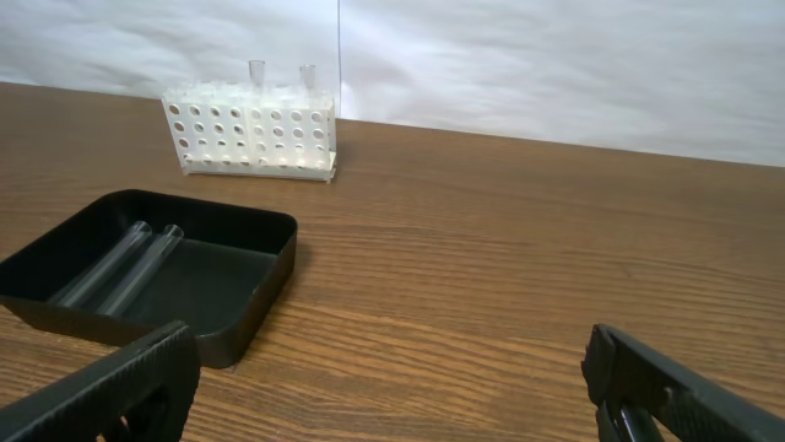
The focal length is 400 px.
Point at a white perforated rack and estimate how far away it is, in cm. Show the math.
Pixel: (252, 129)
Opposite edges: (167, 114), (334, 123)
Size in the image = sqrt((334 - 167)^2 + (123 - 114)^2) = 167 px
True size ≈ 18.1 cm
Depth = focal length * true size / size in the image = 400 * 18.1 / 167 = 43.4 cm
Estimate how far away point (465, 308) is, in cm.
31.8
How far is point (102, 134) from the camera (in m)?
0.55
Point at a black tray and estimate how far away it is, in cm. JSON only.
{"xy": [214, 286], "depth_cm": 32.6}
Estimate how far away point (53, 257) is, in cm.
30.8
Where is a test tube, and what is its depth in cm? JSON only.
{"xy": [129, 287], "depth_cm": 31.7}
